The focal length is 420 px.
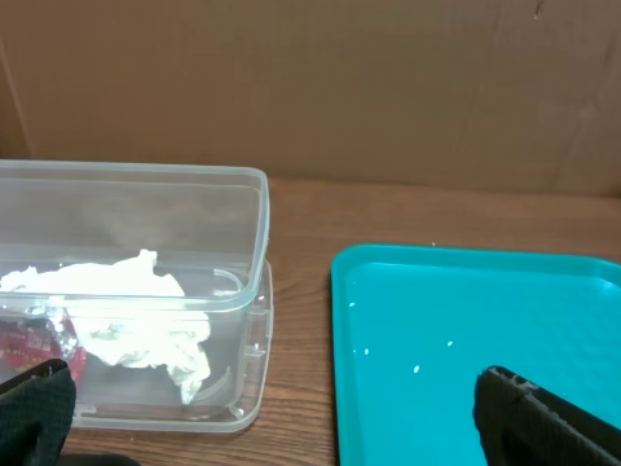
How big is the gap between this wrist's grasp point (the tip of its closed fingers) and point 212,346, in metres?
0.166

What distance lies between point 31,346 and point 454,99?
0.537 metres

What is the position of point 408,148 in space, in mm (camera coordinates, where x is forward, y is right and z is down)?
(598, 134, -118)

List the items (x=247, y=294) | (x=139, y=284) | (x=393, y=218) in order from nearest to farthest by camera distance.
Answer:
1. (x=247, y=294)
2. (x=139, y=284)
3. (x=393, y=218)

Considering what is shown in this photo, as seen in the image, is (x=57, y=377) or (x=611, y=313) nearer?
(x=57, y=377)

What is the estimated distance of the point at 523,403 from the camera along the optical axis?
0.082 metres

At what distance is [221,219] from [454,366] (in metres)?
0.227

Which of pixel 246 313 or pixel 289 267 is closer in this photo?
pixel 246 313

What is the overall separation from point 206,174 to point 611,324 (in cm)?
37.0

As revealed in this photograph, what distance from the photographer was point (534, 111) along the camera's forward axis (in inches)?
22.39

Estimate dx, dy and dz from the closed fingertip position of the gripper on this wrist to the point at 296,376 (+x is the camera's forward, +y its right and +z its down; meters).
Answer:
(0.209, -0.002, 0.069)

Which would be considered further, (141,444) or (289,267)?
(289,267)

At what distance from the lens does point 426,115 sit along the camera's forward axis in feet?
1.880

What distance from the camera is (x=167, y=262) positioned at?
0.401 m

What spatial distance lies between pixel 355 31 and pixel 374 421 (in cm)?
44.4

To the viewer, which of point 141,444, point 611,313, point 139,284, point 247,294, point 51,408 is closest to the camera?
point 51,408

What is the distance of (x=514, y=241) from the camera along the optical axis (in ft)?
1.641

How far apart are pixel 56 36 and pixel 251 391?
535 millimetres

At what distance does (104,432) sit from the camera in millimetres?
250

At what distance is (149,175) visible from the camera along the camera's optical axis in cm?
35.3

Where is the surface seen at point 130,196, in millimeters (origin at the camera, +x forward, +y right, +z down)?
(364, -161, -33)

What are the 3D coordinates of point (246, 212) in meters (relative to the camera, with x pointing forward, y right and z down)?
(0.378, -0.058, -0.018)

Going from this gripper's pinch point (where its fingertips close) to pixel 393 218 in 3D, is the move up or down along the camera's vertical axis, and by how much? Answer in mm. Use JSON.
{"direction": "up", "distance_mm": 52}

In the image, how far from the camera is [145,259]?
0.369m

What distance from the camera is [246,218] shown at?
15.03 inches

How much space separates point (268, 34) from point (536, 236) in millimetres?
406

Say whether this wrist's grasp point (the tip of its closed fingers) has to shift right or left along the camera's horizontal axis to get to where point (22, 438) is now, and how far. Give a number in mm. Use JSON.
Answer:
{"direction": "left", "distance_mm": 45}
